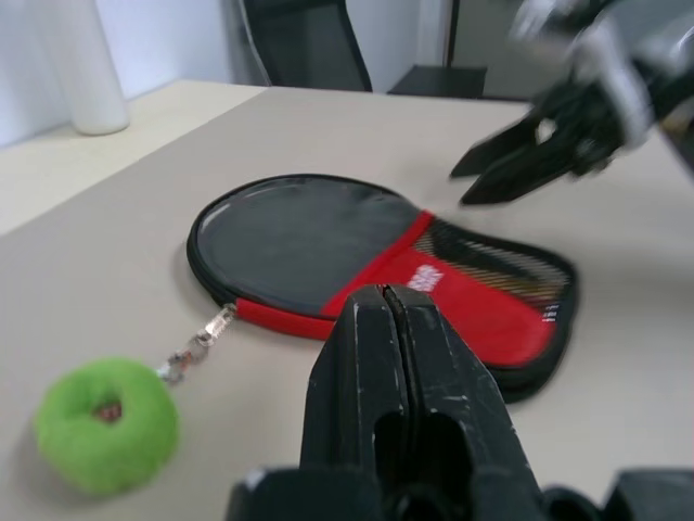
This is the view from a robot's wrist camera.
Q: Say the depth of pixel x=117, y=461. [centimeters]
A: I'd estimate 17.8 cm.
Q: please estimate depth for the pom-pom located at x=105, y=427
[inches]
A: The pom-pom located at x=105, y=427 sits about 7.2 in away.
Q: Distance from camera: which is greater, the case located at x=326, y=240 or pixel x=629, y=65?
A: The case located at x=326, y=240 is farther.
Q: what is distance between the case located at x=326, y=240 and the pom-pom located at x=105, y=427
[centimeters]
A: They're about 18.7 cm apart.
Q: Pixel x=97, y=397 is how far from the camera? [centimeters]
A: 19.6 cm, roughly.
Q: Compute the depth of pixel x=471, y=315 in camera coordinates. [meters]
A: 0.253 m, roughly.
